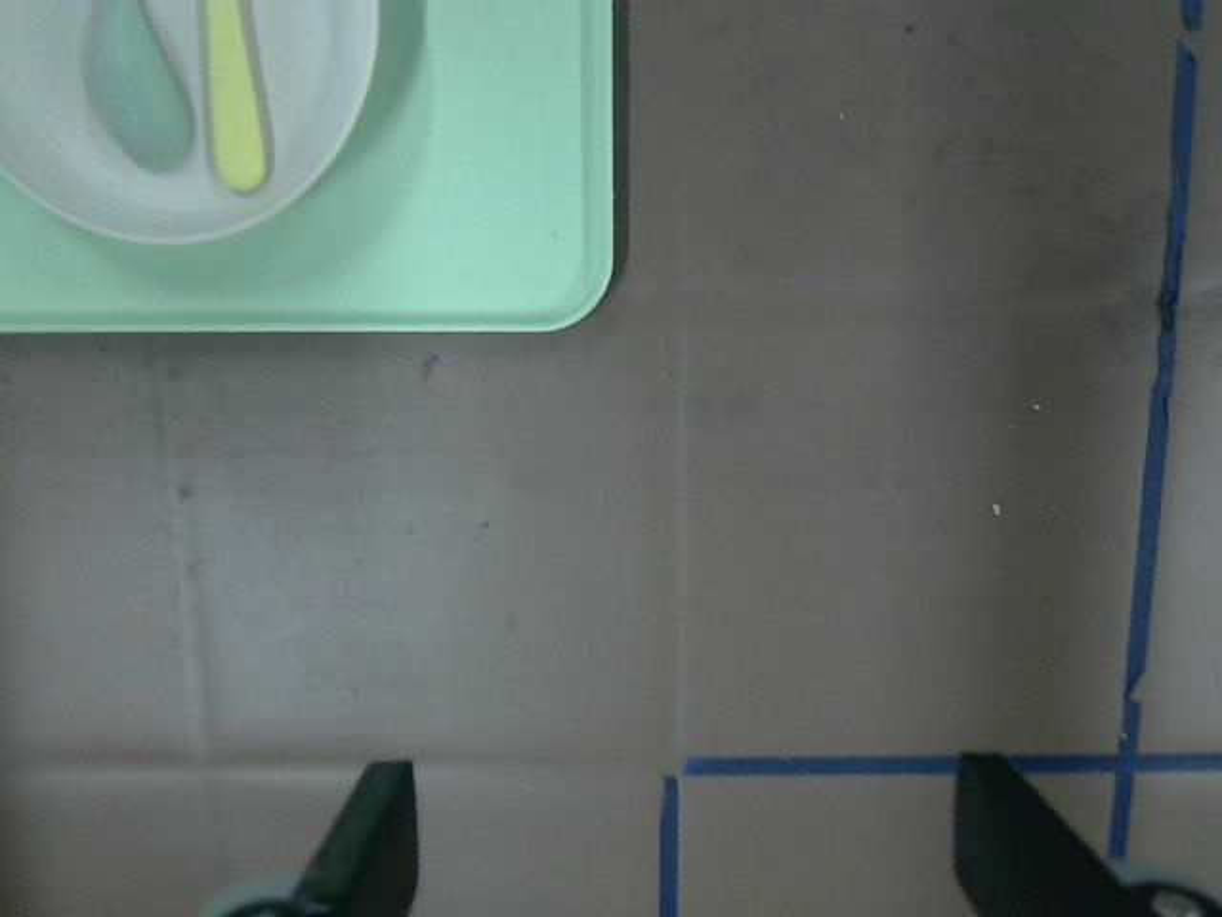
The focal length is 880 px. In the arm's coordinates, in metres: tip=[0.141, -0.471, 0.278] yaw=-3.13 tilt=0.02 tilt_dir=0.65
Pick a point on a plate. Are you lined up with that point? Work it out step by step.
Plate: at (62, 153)
Spot straight below the gripper: (652, 515)
Offset right in the picture ≈ -0.272 m
Offset up in the picture ≈ 0.178 m
Picture right, in the arm's axes = (cos(yaw), sin(yaw)) = (cos(-3.13), sin(-3.13)) = (-1.000, -0.012)
Picture up, in the arm's axes = (-sin(yaw), cos(yaw)) = (0.012, -1.000)
Move = offset right × picture right + offset up × picture up = -0.272 × (-1.000, -0.012) + 0.178 × (0.012, -1.000) = (0.274, -0.175) m
Goal = tip + move = (0.141, -0.471) + (0.274, -0.175) = (0.415, -0.646) m
Length of the move = √(0.274² + (-0.175)²) = 0.325 m
Lined up (within 0.02 m)? 0.325 ≥ 0.02, so no
